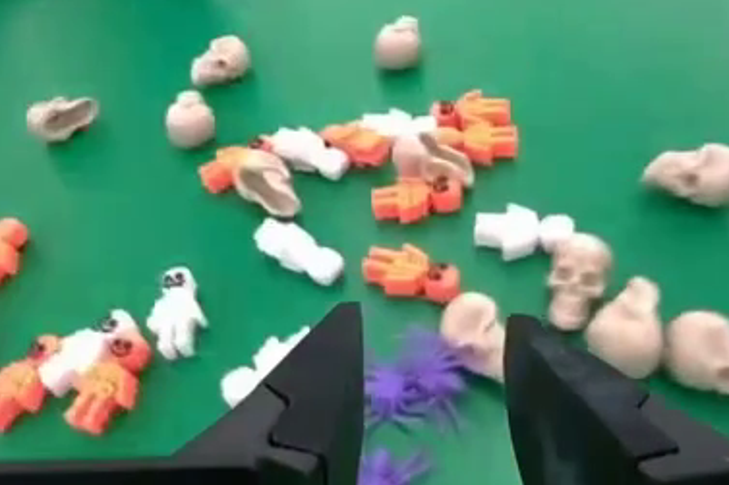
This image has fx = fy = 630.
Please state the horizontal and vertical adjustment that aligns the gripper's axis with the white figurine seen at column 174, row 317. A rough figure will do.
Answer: 8 centimetres left, 5 centimetres down
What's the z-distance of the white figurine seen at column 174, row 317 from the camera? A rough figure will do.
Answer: 22 centimetres
